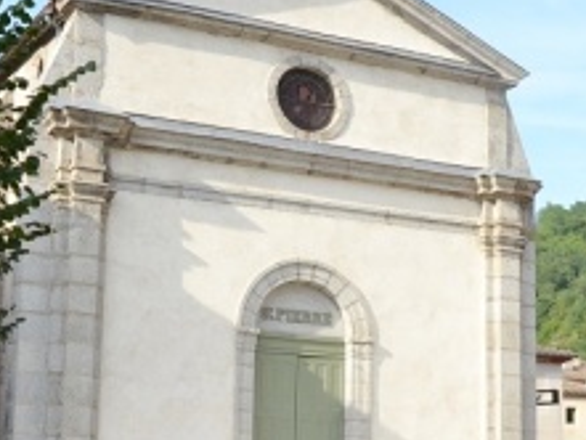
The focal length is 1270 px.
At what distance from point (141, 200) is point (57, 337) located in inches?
103

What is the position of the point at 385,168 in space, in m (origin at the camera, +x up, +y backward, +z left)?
(0.87, -21.68, -1.57)

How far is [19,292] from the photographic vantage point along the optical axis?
1844cm

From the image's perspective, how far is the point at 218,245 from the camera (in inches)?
789

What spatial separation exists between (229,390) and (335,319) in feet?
7.77

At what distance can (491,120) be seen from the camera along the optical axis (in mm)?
23218

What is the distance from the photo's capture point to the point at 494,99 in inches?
918

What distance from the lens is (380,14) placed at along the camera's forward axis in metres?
22.4

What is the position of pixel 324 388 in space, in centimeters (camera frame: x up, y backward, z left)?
(-275, -2060, -52)

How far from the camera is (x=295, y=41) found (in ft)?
69.9

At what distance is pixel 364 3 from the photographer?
2228 centimetres

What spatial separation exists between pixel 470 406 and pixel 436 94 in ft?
18.2

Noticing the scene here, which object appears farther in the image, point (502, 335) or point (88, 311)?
point (502, 335)

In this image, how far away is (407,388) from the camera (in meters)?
21.2

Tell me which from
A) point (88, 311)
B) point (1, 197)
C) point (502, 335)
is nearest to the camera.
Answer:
point (1, 197)

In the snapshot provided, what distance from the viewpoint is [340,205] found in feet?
69.7

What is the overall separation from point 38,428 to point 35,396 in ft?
1.51

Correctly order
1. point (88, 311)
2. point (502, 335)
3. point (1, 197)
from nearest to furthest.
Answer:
1. point (1, 197)
2. point (88, 311)
3. point (502, 335)

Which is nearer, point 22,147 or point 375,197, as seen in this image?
point 22,147

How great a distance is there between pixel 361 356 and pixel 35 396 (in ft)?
18.2

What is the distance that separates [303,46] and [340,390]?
227 inches

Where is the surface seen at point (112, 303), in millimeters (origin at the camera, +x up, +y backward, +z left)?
(-1256, -18968, 2710)

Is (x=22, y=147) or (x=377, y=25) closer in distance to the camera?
(x=22, y=147)
